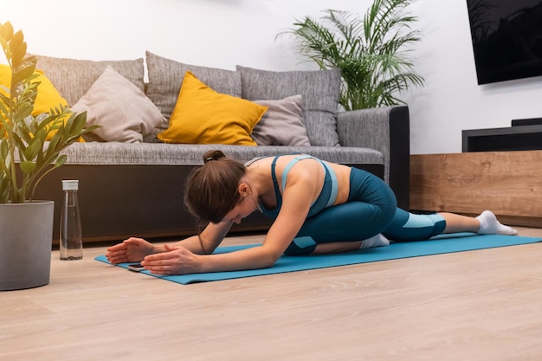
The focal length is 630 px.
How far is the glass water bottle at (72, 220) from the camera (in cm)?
229.9
